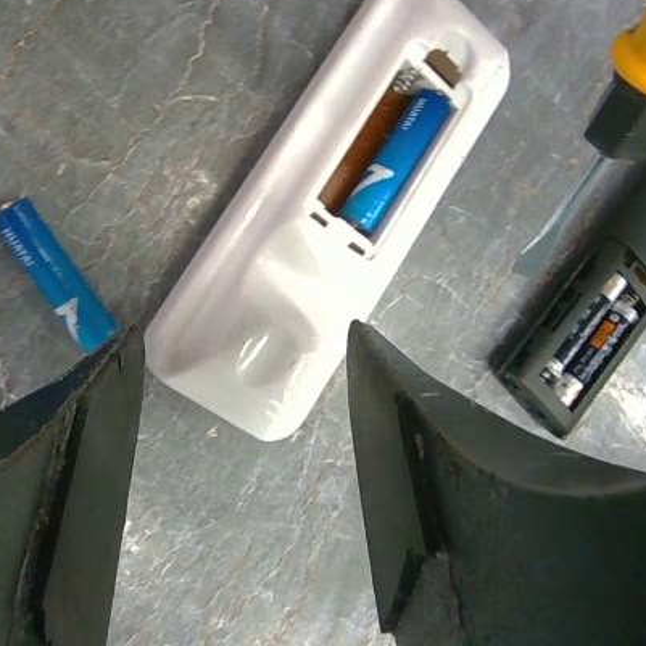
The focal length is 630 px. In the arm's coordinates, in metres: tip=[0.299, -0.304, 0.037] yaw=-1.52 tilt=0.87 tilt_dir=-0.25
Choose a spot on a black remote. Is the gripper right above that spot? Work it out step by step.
Black remote: at (606, 332)
Spot straight below the gripper: (219, 330)
Offset right in the picture ≈ 0.137 m
Offset up in the picture ≈ -0.008 m
Picture right, in the arm's axes = (cos(yaw), sin(yaw)) = (cos(-1.52), sin(-1.52)) = (0.051, -0.999)
Picture up, in the arm's axes = (-sin(yaw), cos(yaw)) = (0.999, 0.051)
Move = offset right × picture right + offset up × picture up = 0.137 × (0.051, -0.999) + (-0.008) × (0.999, 0.051) = (-0.001, -0.137) m
Target = tip + move = (0.299, -0.304) + (-0.001, -0.137) = (0.298, -0.441) m
Length of the move = √((-0.001)² + (-0.137)²) = 0.137 m
Lined up (within 0.02 m)? 0.137 ≥ 0.02, so no
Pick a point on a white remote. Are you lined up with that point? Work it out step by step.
White remote: at (282, 308)
Spot straight below the gripper: (219, 330)
Offset right in the picture ≈ 0.016 m
Offset up in the picture ≈ 0.006 m
Picture right, in the arm's axes = (cos(yaw), sin(yaw)) = (cos(-1.52), sin(-1.52)) = (0.051, -0.999)
Picture up, in the arm's axes = (-sin(yaw), cos(yaw)) = (0.999, 0.051)
Move = offset right × picture right + offset up × picture up = 0.016 × (0.051, -0.999) + 0.006 × (0.999, 0.051) = (0.007, -0.016) m
Target = tip + move = (0.299, -0.304) + (0.007, -0.016) = (0.306, -0.320) m
Length of the move = √(0.007² + (-0.016)²) = 0.017 m
Lined up (within 0.02 m)? 0.017 < 0.02, so yes
